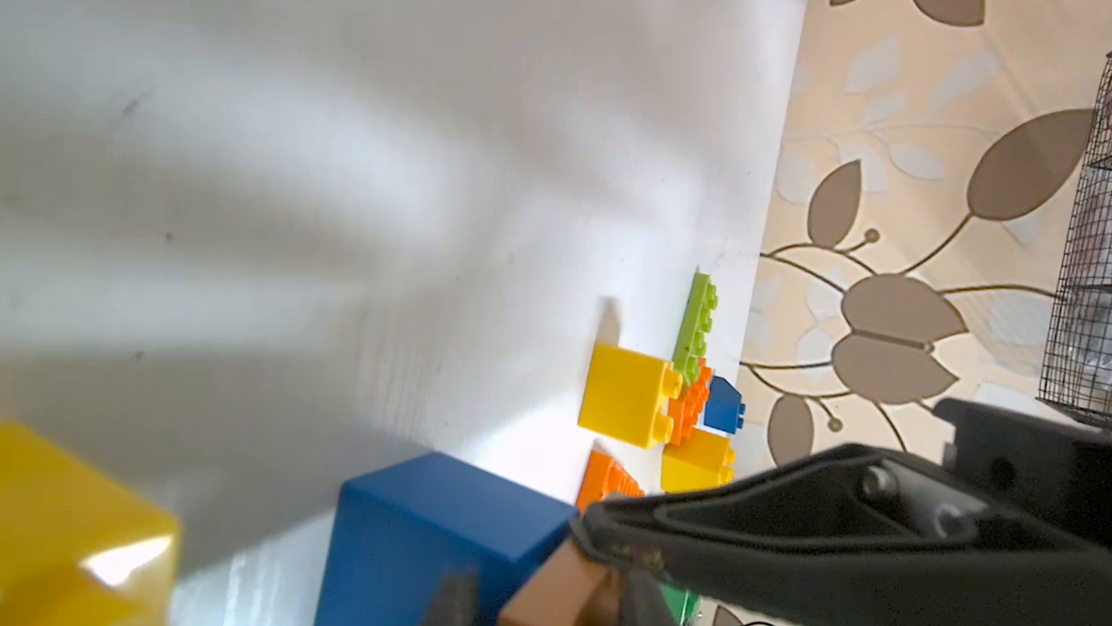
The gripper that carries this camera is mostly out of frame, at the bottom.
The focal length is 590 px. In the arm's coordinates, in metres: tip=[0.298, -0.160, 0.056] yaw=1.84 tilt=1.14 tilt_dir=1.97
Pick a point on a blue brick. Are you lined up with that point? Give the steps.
Blue brick: pixel (430, 517)
Spot straight below the gripper: (423, 552)
Error right in the picture ≈ 0.004 m
Error up in the picture ≈ 0.005 m
Picture right, in the arm's axes = (cos(yaw), sin(yaw)) = (cos(1.84), sin(1.84)) = (-0.266, 0.964)
Picture up, in the arm's axes = (-sin(yaw), cos(yaw)) = (-0.964, -0.266)
Move = error right × picture right + error up × picture up = 0.004 × (-0.266, 0.964) + 0.005 × (-0.964, -0.266) = (-0.006, 0.003) m
Target = tip + move = (0.298, -0.160) + (-0.006, 0.003) = (0.292, -0.157) m
Length of the move = √((-0.006)² + 0.003²) = 0.007 m
Lined up (within 0.02 m)? 0.007 < 0.02, so yes
